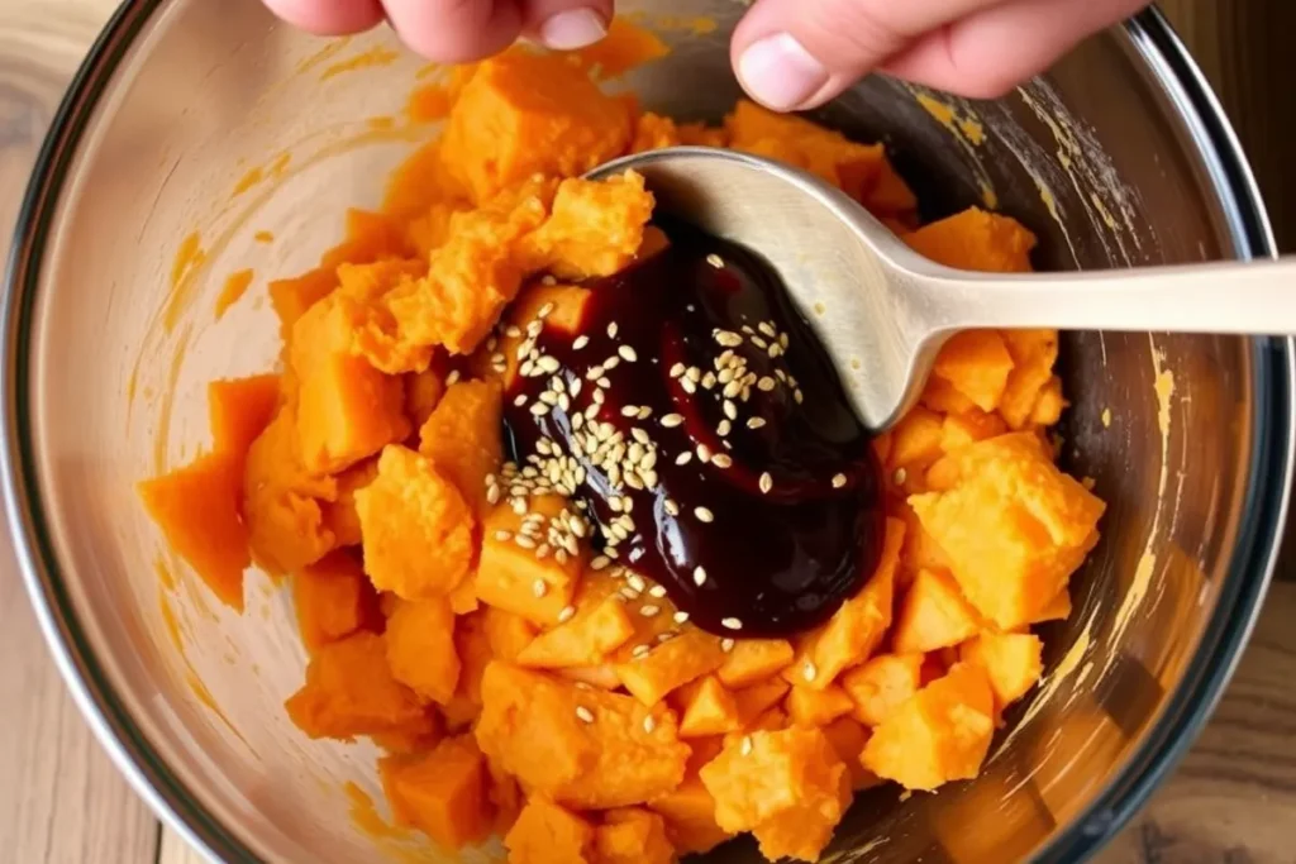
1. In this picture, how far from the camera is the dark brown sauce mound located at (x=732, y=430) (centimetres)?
Depth: 32.2 centimetres.
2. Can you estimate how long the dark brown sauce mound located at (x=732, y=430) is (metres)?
Probably 0.069 metres.
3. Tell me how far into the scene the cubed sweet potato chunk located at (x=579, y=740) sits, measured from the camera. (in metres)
Approximately 0.313 metres.
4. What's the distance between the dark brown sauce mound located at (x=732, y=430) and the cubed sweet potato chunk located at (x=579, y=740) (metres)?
I'd say 0.058 metres.
